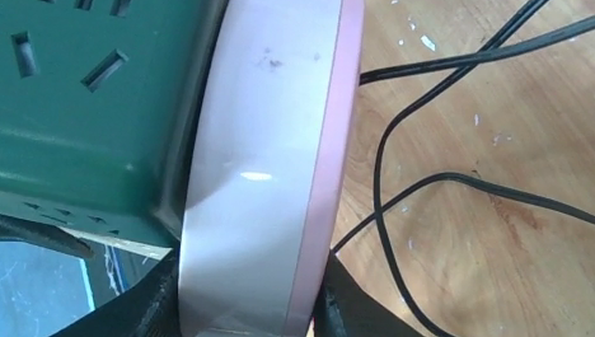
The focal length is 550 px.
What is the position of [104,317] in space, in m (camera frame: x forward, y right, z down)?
(0.092, -0.033, 0.026)

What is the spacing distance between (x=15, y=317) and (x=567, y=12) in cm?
62.2

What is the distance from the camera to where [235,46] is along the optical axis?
9.5 centimetres

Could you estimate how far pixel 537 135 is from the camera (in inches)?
7.24

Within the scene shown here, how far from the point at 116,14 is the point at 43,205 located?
0.111 ft

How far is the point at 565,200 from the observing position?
176mm

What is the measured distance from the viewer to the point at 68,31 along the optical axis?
85 millimetres

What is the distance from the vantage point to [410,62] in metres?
0.224

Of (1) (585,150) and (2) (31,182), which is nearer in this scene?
(2) (31,182)

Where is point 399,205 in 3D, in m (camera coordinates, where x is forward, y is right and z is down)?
(0.223, 0.041, 0.015)

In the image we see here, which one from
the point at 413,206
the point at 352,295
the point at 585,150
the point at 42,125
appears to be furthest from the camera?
the point at 413,206

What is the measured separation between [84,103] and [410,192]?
15.8 cm

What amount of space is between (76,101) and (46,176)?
0.012 metres

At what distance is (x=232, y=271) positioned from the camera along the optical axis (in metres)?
0.097

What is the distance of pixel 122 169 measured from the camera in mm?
82

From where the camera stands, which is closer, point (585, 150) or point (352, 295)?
point (352, 295)

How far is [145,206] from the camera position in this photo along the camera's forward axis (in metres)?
0.085

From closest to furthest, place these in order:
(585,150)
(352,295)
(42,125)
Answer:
(42,125), (352,295), (585,150)

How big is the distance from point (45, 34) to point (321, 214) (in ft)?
0.174

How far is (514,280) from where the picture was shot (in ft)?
0.613

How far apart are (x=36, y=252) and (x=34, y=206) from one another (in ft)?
1.697

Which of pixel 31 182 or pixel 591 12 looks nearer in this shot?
pixel 31 182

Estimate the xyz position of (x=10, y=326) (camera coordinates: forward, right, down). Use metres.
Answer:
(0.608, -0.329, 0.181)
